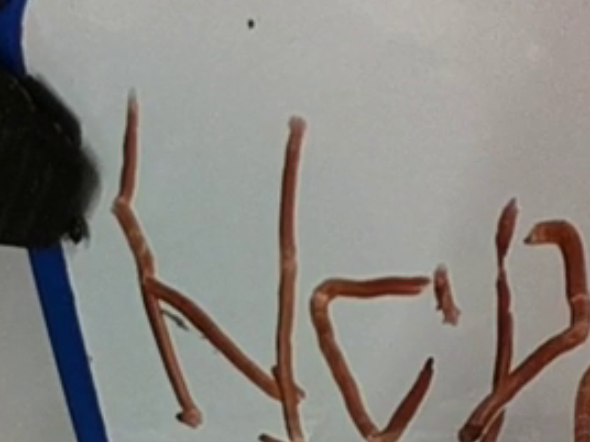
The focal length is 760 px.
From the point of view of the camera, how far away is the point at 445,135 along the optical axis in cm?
8.2

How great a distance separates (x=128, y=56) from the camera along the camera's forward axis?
8.6 cm

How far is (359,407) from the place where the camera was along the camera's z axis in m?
0.100

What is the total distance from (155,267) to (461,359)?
41 millimetres

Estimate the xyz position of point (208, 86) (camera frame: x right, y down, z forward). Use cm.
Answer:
(-1.0, -1.6, 8.6)

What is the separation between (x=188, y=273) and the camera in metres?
0.098

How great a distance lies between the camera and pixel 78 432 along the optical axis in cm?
11.7

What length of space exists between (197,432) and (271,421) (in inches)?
0.50

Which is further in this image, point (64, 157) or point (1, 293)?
point (1, 293)

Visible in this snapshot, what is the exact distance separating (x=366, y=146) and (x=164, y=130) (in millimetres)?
24

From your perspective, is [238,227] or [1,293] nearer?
[238,227]

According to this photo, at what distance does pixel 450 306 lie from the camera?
0.090 metres

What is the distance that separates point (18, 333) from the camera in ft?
1.068

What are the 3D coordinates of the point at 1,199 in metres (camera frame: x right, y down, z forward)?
(-0.037, -0.003, 0.091)

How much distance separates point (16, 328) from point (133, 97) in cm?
27.1

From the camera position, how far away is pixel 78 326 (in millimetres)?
107

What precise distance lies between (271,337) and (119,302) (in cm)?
2.2

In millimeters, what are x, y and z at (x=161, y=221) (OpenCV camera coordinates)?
(-17, 0, 96)

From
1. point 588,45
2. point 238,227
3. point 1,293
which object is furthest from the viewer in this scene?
point 1,293

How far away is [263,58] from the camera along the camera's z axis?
0.273 feet

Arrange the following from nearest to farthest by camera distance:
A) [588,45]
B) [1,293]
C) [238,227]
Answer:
[588,45] < [238,227] < [1,293]

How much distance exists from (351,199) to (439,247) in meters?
0.012

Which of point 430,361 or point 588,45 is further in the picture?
point 430,361
